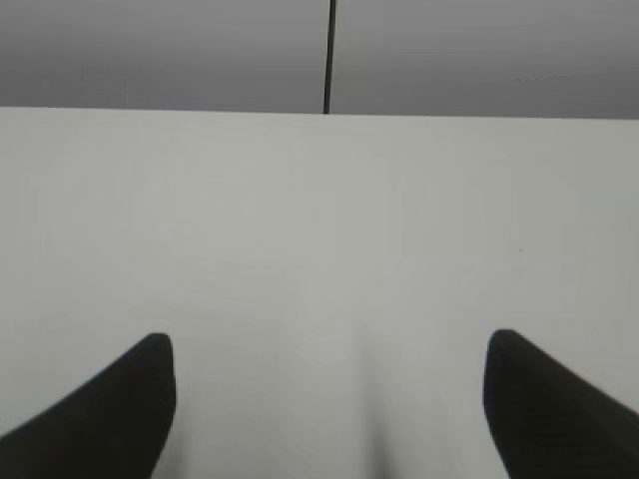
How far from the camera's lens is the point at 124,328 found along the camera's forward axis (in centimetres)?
22.8

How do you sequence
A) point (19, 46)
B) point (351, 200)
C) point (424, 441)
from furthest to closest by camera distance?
point (19, 46) → point (351, 200) → point (424, 441)

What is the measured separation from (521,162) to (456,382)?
0.195 metres

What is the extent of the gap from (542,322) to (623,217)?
12.0 cm

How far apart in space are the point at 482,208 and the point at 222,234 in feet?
0.530

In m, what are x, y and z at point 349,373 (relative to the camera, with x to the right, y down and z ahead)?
(0.013, 0.066, 0.217)

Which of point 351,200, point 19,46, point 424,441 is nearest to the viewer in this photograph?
point 424,441

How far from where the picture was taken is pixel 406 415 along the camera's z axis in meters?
0.204

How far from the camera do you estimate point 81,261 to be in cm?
25.7

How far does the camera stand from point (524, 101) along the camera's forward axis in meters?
0.487

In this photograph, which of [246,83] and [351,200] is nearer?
[351,200]

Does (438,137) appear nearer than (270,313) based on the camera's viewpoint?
No

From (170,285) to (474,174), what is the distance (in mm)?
212

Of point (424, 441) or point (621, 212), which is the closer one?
point (424, 441)

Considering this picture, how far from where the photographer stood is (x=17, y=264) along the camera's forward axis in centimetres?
25.1

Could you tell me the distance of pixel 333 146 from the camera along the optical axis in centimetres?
35.2

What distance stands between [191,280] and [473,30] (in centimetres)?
32.6

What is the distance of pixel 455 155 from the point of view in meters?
0.354

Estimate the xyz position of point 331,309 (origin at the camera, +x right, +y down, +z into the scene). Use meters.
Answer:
(0.006, 0.042, 0.243)

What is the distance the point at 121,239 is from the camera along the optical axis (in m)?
0.271

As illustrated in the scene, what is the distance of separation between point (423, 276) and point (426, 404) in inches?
2.89

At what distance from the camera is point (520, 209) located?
311 millimetres

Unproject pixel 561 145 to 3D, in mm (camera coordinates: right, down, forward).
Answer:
(182, -61, 374)
